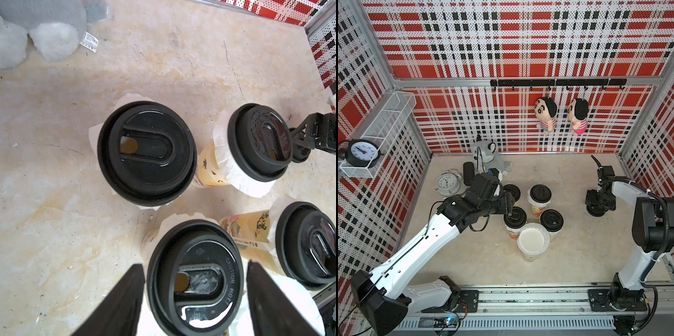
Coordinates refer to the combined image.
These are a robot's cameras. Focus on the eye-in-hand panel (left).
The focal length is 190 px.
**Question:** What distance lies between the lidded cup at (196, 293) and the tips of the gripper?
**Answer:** 69 mm

